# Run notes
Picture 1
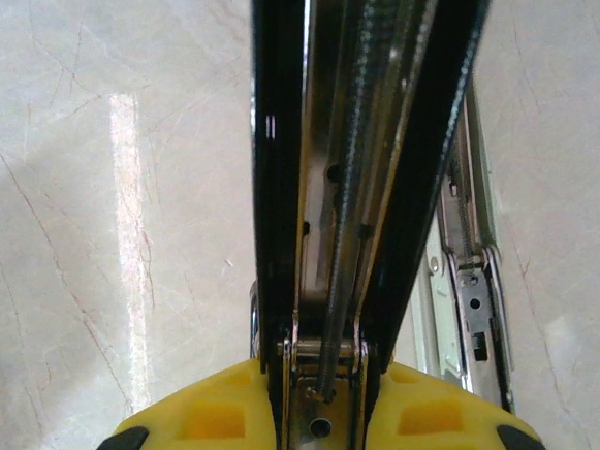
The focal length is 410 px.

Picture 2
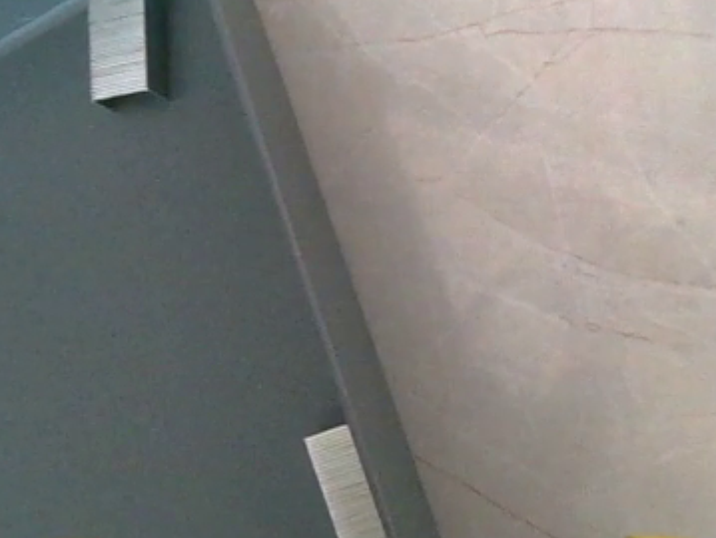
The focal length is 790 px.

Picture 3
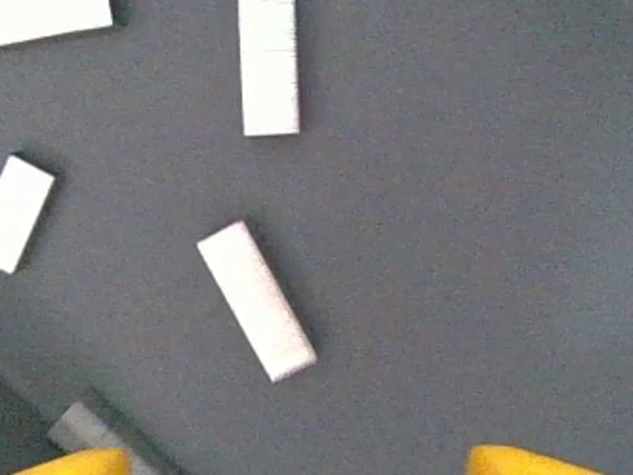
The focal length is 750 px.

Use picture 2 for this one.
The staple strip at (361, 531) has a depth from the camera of 136mm.
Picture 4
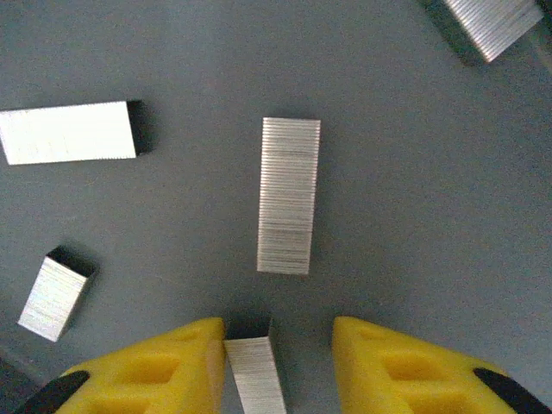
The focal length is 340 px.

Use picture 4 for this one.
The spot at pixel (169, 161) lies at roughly 85mm from the camera.
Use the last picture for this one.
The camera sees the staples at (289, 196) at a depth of 76mm.
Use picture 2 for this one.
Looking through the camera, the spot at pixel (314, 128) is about 144mm away.
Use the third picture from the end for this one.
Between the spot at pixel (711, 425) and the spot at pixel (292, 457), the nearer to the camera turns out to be the spot at pixel (711, 425).
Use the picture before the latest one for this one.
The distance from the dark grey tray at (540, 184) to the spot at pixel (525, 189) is 4mm.
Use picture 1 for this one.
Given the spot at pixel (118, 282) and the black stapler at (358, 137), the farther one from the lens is the spot at pixel (118, 282).
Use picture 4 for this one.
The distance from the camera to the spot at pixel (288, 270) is 81mm.
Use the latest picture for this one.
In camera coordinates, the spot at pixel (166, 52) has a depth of 77mm.
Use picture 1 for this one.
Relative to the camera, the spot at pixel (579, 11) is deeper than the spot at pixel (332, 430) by 95mm.
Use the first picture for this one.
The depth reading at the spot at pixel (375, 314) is 74mm.
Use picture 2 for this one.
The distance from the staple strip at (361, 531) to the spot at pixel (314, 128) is 73mm.
